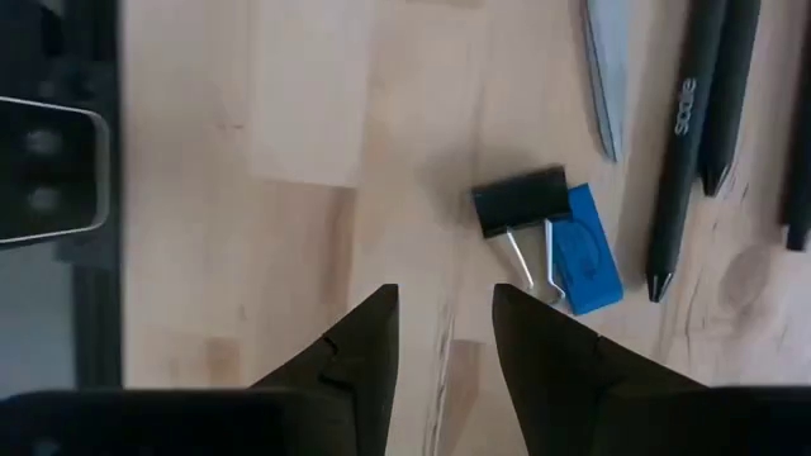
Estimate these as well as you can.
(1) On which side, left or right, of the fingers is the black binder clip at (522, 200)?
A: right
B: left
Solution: A: right
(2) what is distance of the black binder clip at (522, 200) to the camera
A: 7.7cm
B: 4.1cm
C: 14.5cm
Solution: C: 14.5cm
